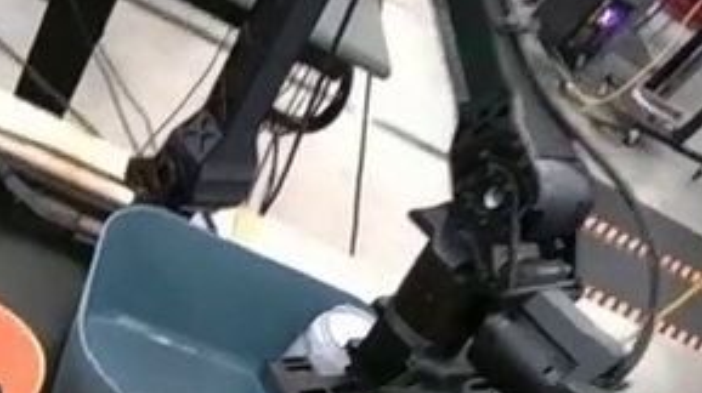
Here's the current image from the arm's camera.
Question: Work out how far pixel (287, 66) is from pixel (372, 178).
A) 7.5 feet
B) 30.4 feet
C) 15.1 feet
D) 3.7 feet
Answer: A) 7.5 feet

Question: Let me know whether pixel (302, 178) is farther from the camera than 20 feet.
A) Yes
B) No
Answer: B) No

Question: For this image, determine the depth of pixel (652, 357).
A) 1.9 feet
B) 10.2 feet
C) 5.8 feet
D) 3.3 feet
Answer: B) 10.2 feet

Question: Find the distance between pixel (652, 124) and the camera.
A) 3.7 feet
B) 7.7 feet
C) 15.9 feet
Answer: C) 15.9 feet

Question: Say the depth of pixel (81, 389).
A) 1.6 feet
B) 5.5 feet
C) 10.1 feet
D) 3.0 feet
Answer: A) 1.6 feet

Question: How long would a straight line from pixel (302, 178) to pixel (652, 357) be?
A) 9.2 feet
B) 4.9 feet
Answer: B) 4.9 feet

